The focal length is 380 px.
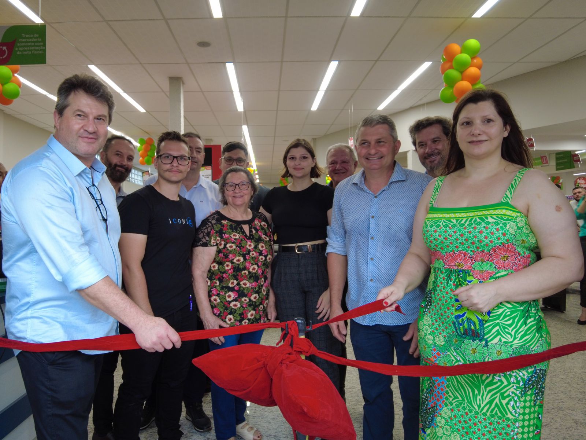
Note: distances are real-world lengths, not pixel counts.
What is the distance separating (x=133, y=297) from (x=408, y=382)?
55.2 inches

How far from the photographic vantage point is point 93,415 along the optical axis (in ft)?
7.59

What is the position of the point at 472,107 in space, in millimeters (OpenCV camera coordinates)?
(680, -426, 1442)

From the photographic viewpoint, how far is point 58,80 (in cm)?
712

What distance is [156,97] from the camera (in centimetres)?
805

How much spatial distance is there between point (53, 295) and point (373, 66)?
6458 mm

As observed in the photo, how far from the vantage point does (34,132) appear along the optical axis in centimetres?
1037

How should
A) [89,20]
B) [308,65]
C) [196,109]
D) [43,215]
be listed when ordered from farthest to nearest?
[196,109] → [308,65] → [89,20] → [43,215]

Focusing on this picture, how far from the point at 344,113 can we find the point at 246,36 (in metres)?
4.40

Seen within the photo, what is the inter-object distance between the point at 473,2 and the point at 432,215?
4583 millimetres

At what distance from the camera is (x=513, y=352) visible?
1243 mm

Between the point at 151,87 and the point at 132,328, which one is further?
the point at 151,87

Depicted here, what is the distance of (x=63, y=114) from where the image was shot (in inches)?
56.0

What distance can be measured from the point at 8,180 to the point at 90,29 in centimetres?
492

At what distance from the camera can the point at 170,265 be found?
6.74ft

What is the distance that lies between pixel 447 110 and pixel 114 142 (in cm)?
762

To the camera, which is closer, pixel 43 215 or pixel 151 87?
pixel 43 215

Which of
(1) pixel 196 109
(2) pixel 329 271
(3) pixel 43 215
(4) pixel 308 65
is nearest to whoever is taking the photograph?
(3) pixel 43 215

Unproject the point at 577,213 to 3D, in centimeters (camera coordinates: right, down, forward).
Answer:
(402, -9, 539)

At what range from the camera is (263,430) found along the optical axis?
250 cm

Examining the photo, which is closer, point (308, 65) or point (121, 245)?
point (121, 245)

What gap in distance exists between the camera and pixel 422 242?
5.26 feet

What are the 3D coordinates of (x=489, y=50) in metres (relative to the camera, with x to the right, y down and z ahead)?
(3.14, -2.72, 6.10)
